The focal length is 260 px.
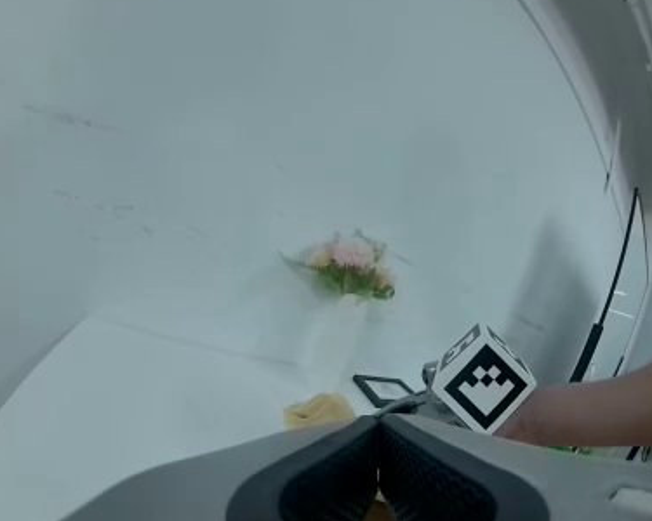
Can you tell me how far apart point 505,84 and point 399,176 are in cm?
56.7

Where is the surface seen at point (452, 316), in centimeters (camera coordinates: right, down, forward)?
(38.2, 17.2, 71.9)

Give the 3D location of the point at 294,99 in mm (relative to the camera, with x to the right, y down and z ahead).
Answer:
(-69, -309, 476)

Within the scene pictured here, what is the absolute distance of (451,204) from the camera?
0.64 m

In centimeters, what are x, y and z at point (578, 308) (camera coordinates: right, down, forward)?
(153.9, 27.9, 114.0)

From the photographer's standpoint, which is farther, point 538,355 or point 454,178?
point 538,355

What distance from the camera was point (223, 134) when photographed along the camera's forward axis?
44.9cm

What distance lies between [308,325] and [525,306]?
921mm

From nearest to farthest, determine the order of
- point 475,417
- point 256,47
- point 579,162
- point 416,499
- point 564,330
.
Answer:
point 416,499
point 475,417
point 256,47
point 579,162
point 564,330

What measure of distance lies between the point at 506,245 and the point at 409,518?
0.92m

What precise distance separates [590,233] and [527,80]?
102.4cm

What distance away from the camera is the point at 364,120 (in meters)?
0.53

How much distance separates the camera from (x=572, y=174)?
879 mm

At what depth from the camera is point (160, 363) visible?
0.39 meters

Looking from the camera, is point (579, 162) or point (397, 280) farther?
point (579, 162)

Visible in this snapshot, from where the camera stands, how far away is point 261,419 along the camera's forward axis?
13.93 inches

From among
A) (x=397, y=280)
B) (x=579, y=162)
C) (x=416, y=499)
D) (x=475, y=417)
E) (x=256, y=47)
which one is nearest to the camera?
(x=416, y=499)

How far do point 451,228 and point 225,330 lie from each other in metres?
0.60

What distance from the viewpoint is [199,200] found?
1.497 feet

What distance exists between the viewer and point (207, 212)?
1.525ft

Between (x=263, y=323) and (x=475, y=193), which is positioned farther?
(x=475, y=193)

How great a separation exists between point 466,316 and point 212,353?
2.350 feet

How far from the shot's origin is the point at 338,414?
0.775 ft
